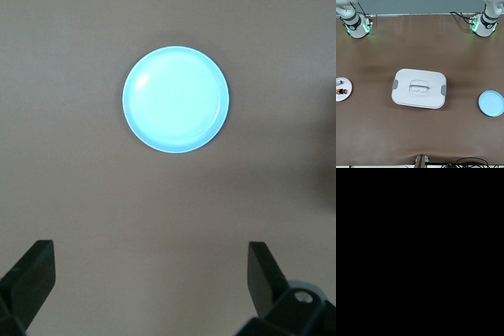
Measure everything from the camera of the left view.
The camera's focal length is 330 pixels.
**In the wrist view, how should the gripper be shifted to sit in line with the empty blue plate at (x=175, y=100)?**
1.7 cm to the right, then 8.9 cm up

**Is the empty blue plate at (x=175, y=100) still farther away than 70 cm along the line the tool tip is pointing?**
Nope

